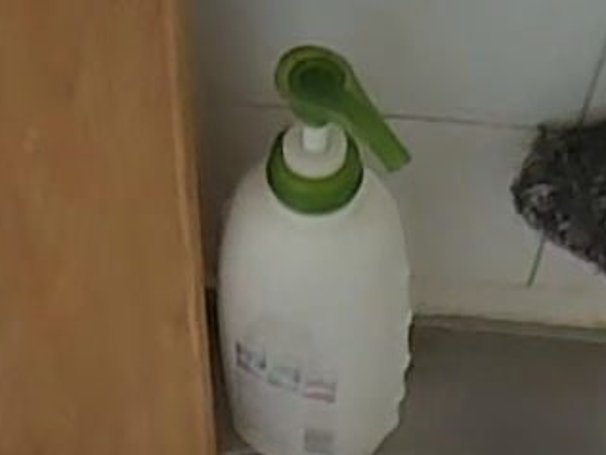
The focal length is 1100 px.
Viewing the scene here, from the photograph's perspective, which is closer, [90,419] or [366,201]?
[366,201]

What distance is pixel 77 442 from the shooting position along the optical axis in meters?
0.561

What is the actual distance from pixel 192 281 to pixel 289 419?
0.136 metres

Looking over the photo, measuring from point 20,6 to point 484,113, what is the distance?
0.228 metres

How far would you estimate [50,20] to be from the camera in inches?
14.67

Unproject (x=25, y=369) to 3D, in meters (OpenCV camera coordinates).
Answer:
(-0.131, 0.067, 0.520)

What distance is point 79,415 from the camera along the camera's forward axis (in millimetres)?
546

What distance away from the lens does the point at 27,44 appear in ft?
1.248

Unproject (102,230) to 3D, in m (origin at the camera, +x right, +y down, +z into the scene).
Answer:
(-0.081, 0.001, 0.443)

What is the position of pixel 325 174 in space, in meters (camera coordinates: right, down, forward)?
(0.009, -0.020, 0.424)

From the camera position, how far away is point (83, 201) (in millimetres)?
433

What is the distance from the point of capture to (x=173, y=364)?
499 mm

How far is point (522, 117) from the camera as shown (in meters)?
0.509

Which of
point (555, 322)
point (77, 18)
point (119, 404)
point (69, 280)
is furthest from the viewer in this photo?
point (555, 322)

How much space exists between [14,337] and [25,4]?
0.611 feet

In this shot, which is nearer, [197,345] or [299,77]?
[299,77]

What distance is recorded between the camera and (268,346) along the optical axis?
506mm

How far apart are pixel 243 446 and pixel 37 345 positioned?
6.41 inches

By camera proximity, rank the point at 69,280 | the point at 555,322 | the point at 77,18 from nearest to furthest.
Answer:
1. the point at 77,18
2. the point at 69,280
3. the point at 555,322

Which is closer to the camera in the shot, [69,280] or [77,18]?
[77,18]

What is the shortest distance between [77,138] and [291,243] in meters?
0.096

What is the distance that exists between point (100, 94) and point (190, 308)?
0.119 metres

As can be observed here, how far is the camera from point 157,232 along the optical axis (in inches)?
17.21
